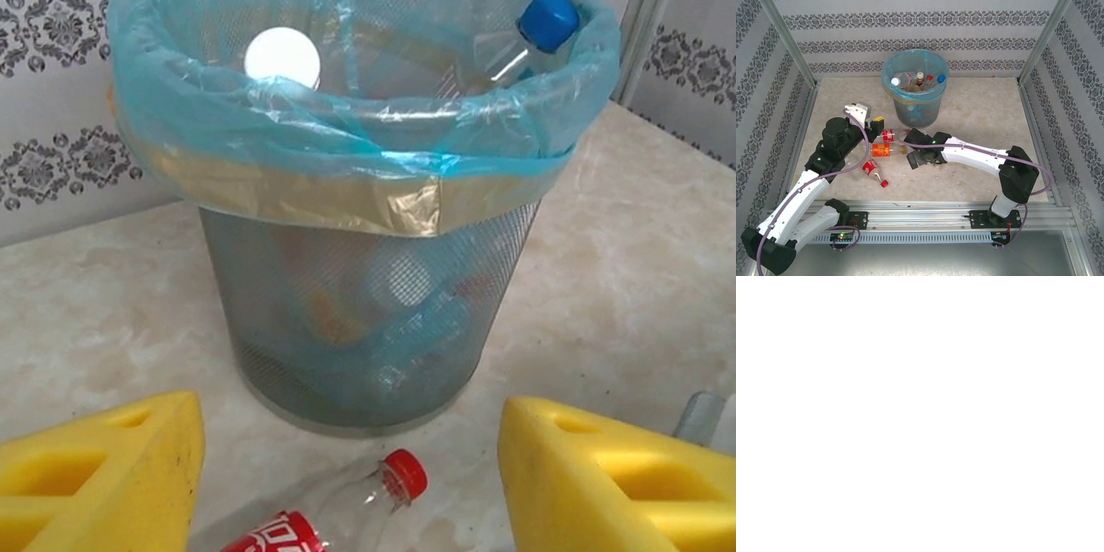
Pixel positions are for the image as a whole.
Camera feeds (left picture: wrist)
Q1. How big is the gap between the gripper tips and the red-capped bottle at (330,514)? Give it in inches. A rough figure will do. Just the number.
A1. 11

